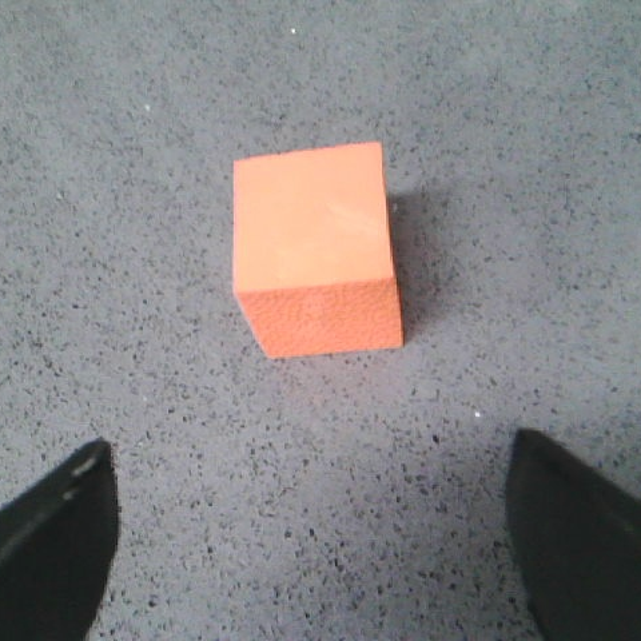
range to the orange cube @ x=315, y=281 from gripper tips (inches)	5
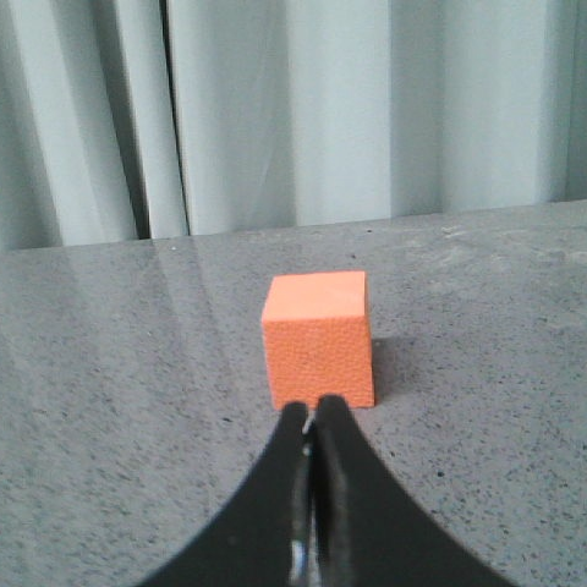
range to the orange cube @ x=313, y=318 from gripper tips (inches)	8
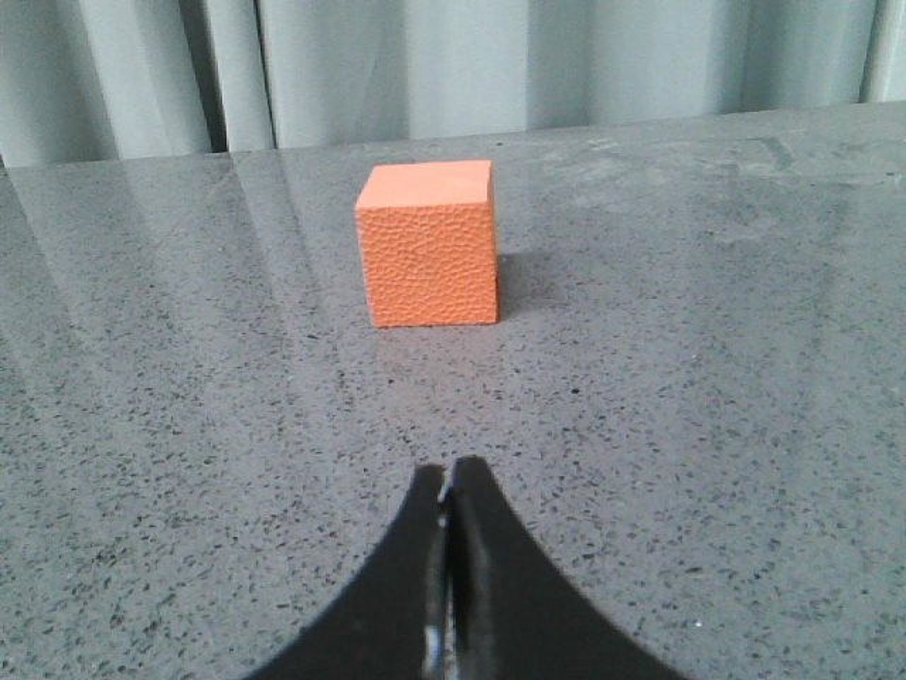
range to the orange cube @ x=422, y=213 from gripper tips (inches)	8
